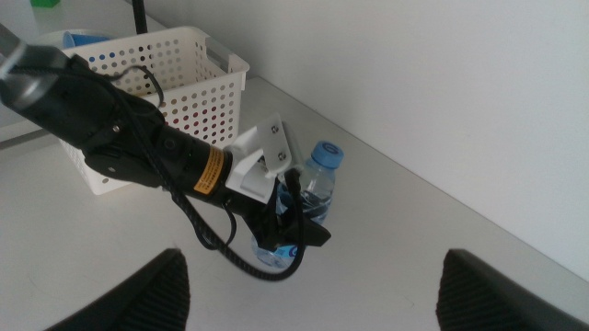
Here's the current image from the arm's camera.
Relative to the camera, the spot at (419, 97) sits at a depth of 62.5 cm.
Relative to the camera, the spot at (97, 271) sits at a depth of 49.3 cm.
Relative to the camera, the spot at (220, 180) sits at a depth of 38.8 cm.
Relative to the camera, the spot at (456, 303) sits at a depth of 10.6 cm.
